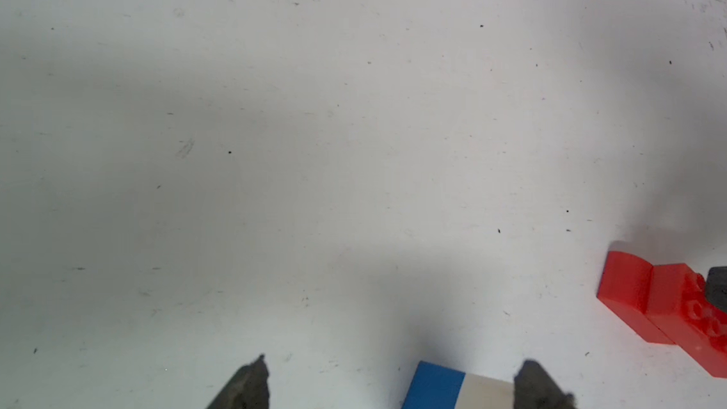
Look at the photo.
What is the lateral distance, with direction, from the gripper tips to the short rounded red brick at 623,294 in cm?
13.8 cm right
How far sideways must you move the gripper to be aligned with the studded long red brick at 708,328 in cm?
17.1 cm right
How far must you still advance to be level with the studded long red brick at 708,328 in cm?
10.2 cm
How much approach distance remains between the fingertips and the short rounded red brick at 623,294 in cm?
12.9 cm
